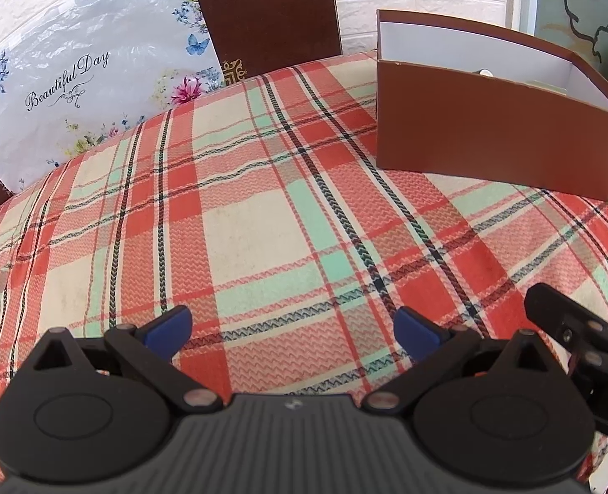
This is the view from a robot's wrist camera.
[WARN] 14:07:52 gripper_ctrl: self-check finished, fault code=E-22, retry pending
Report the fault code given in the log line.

The fault code in the log line is E-22.

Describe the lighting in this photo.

Bright and fairly even

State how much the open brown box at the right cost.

I can't tell the price of the box from the photo.

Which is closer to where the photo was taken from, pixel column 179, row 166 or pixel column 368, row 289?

Pixel column 368, row 289

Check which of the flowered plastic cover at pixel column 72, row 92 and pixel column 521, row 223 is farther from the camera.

The flowered plastic cover at pixel column 72, row 92

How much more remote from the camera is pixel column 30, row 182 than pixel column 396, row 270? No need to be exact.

0.19 m

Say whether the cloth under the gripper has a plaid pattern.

Yes, it's plaid.

